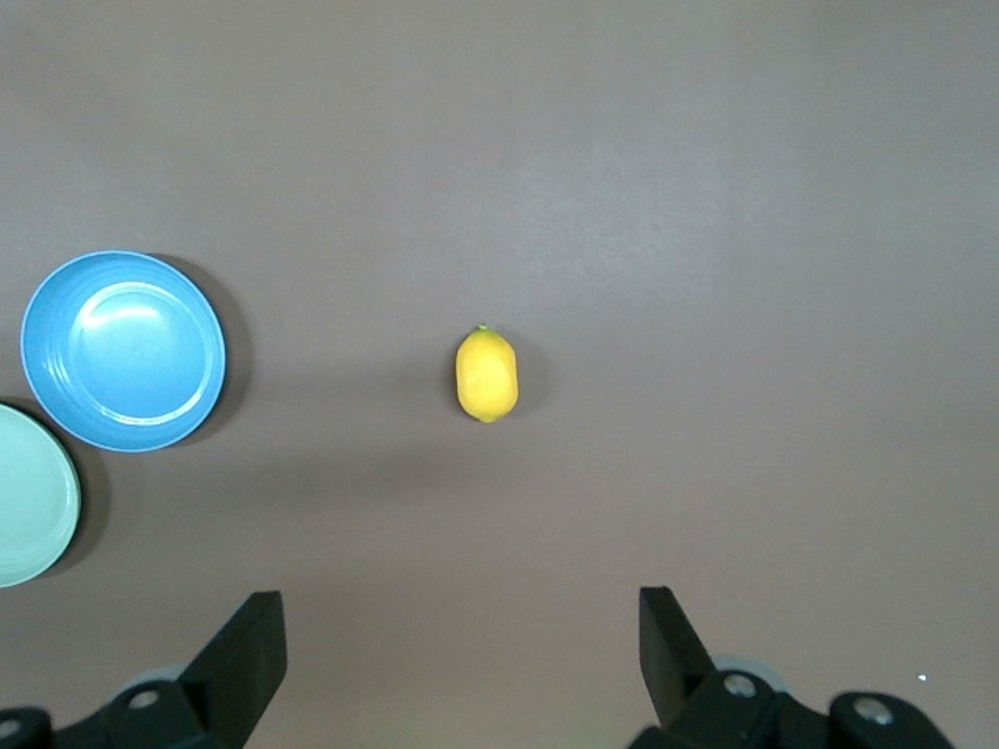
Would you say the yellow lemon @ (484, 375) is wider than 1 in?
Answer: yes
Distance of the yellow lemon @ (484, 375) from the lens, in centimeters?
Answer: Estimated at 55.5 cm.
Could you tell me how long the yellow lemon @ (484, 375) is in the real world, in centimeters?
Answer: It measures roughly 9.1 cm.
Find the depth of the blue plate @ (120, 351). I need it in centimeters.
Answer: Maybe 59.7 cm.
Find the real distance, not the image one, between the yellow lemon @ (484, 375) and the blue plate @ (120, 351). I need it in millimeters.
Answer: About 367 mm, straight-line.
